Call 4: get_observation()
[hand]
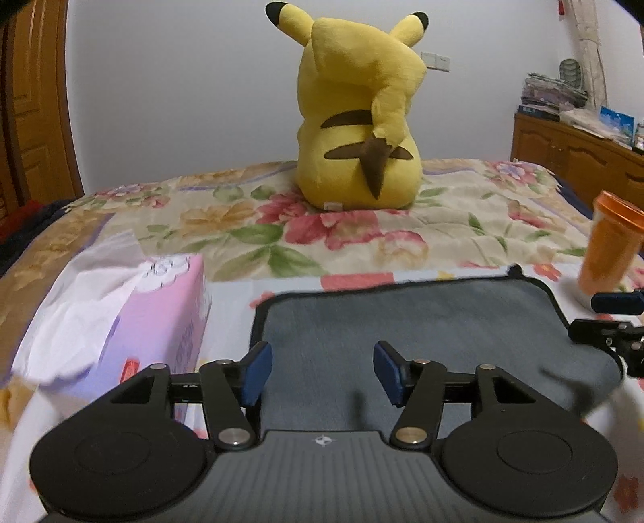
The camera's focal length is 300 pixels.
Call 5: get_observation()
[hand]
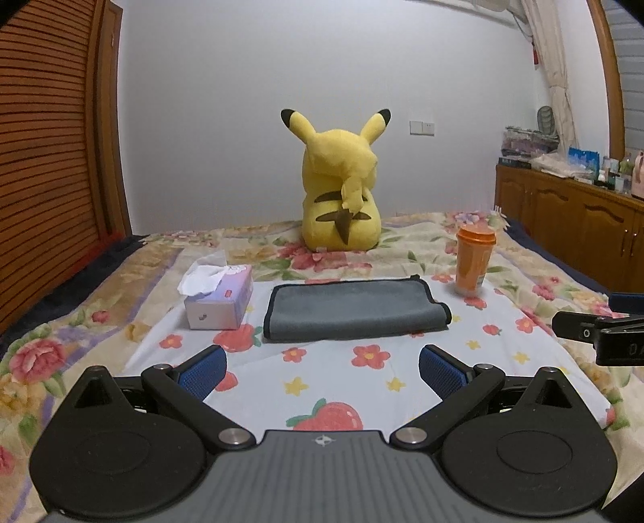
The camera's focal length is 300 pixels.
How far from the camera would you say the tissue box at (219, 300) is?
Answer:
0.465m
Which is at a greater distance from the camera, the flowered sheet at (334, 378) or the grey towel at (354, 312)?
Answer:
The grey towel
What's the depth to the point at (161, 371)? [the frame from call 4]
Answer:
0.088m
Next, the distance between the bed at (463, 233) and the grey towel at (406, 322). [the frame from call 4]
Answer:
0.289m
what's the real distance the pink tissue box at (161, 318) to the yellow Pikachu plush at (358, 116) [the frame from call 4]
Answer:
0.433m
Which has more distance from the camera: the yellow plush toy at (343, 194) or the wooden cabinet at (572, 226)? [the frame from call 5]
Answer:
The wooden cabinet
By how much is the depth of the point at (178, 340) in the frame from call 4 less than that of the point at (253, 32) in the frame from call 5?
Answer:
1.160m
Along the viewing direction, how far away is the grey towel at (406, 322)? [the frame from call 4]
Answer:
0.244m
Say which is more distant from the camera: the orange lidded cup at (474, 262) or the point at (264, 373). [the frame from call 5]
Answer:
The orange lidded cup at (474, 262)
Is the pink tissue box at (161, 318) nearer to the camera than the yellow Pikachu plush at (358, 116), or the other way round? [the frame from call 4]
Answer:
The pink tissue box
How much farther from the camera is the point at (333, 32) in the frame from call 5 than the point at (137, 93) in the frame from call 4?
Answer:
0.321m
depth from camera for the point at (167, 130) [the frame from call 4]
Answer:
1.225m
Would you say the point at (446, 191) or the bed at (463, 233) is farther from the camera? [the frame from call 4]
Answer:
The point at (446, 191)
